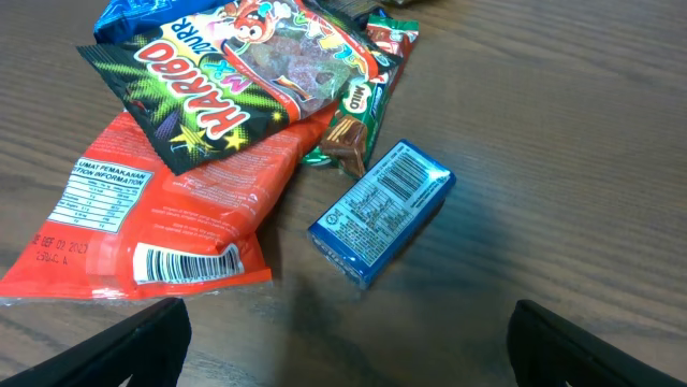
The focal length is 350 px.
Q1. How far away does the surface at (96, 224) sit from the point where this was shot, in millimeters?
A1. 143 millimeters

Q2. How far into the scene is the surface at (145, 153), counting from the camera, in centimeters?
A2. 16.1 centimeters

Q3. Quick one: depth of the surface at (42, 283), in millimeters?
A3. 138 millimeters

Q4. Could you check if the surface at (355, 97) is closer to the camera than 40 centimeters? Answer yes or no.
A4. yes

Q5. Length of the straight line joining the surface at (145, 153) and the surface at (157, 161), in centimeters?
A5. 0.8 centimeters

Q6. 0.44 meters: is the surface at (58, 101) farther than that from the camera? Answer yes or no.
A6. no

